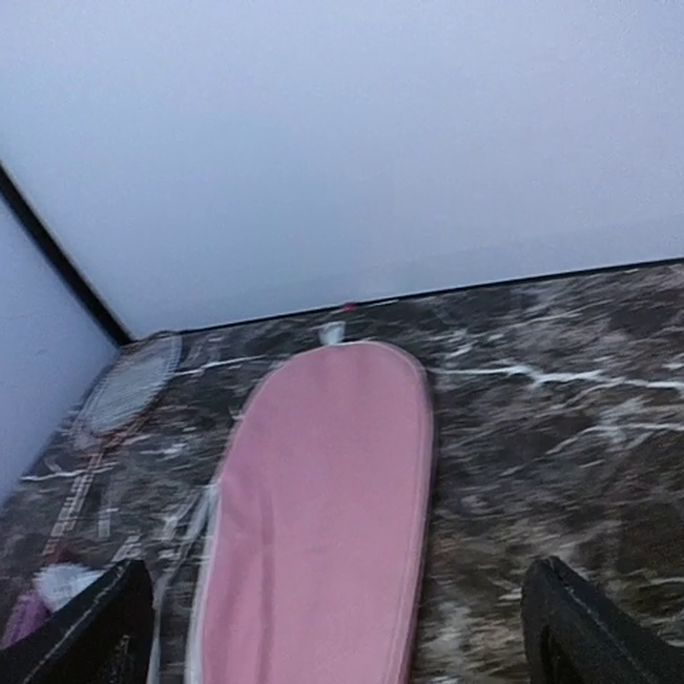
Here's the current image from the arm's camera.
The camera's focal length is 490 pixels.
How far does the arm still need to advance before the fingertips are even with the pink bag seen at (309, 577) (cm)? Round it. Leave out the unit. Answer: 17
How much left-right adjustment before the fingers are lined up with the pink bag (cm)? Round it. Answer: left: 2
